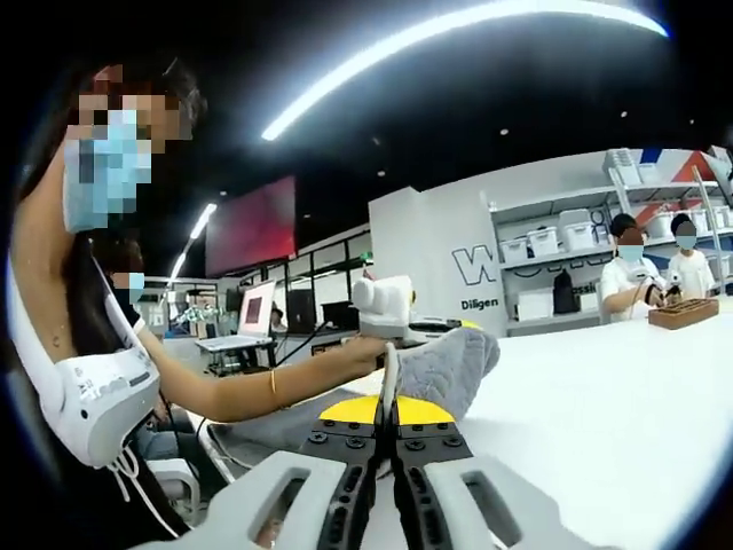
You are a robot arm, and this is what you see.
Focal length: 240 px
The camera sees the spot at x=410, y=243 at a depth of 3.17 metres.
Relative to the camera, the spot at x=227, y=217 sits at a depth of 0.97 metres.
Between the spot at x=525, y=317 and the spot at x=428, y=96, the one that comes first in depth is the spot at x=428, y=96.
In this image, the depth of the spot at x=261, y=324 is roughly 0.89 metres.
